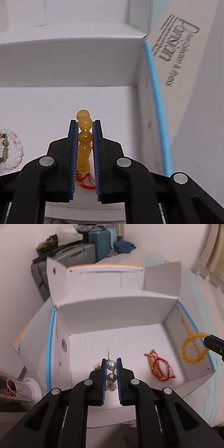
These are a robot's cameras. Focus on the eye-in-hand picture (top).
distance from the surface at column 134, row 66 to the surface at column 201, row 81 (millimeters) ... 170
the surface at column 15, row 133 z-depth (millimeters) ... 300
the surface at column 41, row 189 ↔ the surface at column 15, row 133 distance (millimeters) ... 277
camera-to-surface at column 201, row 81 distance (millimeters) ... 363
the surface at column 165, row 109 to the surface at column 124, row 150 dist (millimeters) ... 107
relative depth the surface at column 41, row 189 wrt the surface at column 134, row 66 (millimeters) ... -236
